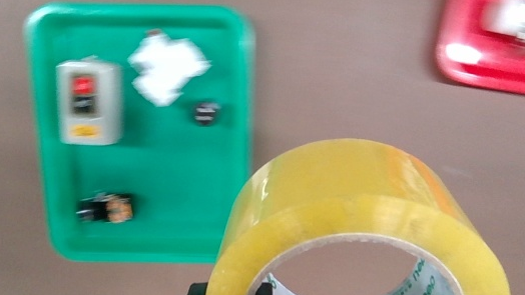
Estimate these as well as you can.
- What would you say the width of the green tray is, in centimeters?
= 26.4
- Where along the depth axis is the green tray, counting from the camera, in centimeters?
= 52.6
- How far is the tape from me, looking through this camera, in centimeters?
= 12.4
